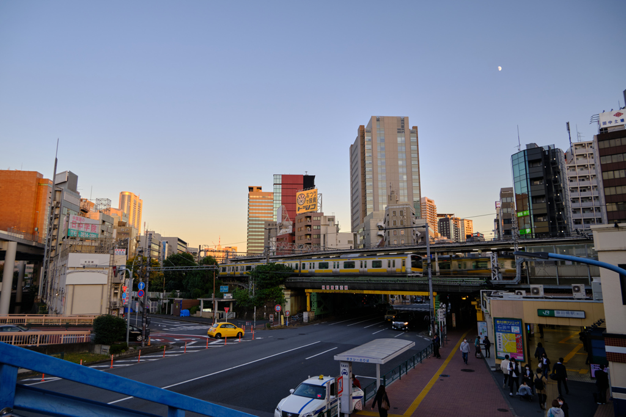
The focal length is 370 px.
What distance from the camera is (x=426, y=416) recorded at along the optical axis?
48.6 feet

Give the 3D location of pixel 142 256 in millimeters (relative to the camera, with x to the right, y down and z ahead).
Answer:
(-15737, 4392, 34406)

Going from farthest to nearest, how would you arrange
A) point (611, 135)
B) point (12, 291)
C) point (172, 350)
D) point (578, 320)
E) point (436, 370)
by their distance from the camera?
point (12, 291)
point (611, 135)
point (172, 350)
point (436, 370)
point (578, 320)

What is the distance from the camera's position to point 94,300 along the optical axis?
44.6 meters

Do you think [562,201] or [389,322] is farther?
[562,201]

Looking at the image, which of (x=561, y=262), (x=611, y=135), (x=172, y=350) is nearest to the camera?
(x=172, y=350)

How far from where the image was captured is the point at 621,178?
5969 centimetres

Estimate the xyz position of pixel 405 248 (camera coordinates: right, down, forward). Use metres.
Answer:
(15.60, 6.80, 62.94)

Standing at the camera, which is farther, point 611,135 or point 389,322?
point 611,135

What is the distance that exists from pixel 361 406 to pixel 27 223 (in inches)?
3432

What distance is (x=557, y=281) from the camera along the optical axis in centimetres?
4188

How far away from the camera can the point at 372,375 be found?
2217 centimetres

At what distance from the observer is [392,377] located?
66.1ft

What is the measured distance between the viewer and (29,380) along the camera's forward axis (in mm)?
19422

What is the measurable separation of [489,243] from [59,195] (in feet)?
235

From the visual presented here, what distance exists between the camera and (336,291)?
48156 mm

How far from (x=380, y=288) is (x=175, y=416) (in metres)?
43.3

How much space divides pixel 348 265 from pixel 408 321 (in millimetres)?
10300

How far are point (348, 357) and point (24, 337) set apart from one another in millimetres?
22838

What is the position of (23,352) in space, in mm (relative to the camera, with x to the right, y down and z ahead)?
(-1619, 807, 2090)

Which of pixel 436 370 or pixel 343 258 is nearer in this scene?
pixel 436 370

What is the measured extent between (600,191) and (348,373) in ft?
218

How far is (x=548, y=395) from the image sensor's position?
17.4 meters
